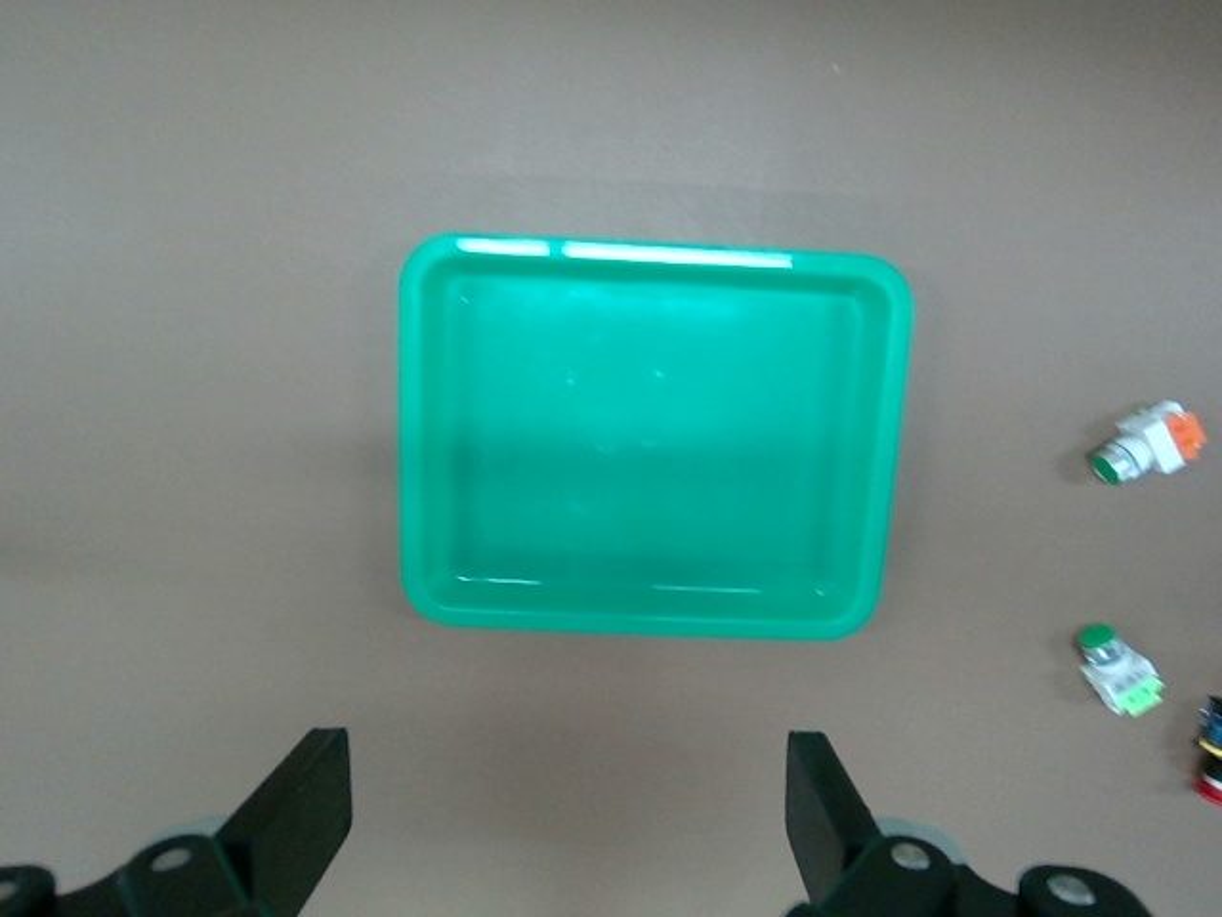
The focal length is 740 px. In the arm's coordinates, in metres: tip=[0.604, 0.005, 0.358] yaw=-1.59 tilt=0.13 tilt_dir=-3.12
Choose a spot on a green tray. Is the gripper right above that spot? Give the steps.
Green tray: pixel (650, 442)
Spot straight below the gripper: (599, 444)
Offset right in the picture: about 0.036 m
Offset up in the picture: about 0.001 m
Picture right, in the arm's axes = (cos(yaw), sin(yaw)) = (cos(-1.59), sin(-1.59)) = (-0.019, -1.000)
Picture up, in the arm's axes = (-sin(yaw), cos(yaw)) = (1.000, -0.019)
Move = offset right * picture right + offset up * picture up = 0.036 * (-0.019, -1.000) + 0.001 * (1.000, -0.019) = (0.000, -0.036) m
New position = tip + move = (0.604, 0.005) + (0.000, -0.036) = (0.604, -0.031) m
Length of the move = sqrt(0.000^2 + (-0.036)^2) = 0.036 m
Lined up (within 0.02 m)? 0.036 >= 0.02, so no
